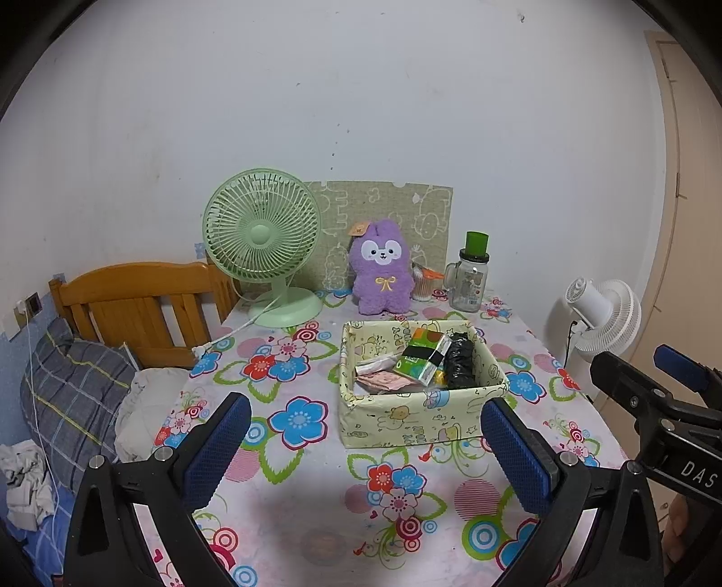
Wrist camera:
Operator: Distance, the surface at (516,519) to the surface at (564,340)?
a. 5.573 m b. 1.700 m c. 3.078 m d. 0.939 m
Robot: d
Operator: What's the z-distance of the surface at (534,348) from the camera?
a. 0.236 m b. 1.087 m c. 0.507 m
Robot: c
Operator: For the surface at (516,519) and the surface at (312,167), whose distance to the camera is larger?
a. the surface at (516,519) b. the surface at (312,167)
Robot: b
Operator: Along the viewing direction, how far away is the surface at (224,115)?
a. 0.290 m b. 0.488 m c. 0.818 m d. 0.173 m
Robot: b
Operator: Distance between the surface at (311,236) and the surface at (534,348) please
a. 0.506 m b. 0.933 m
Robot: a
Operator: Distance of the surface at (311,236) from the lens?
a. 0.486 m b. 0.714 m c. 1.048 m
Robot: a
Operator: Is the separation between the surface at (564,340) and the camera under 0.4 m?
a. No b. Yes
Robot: a
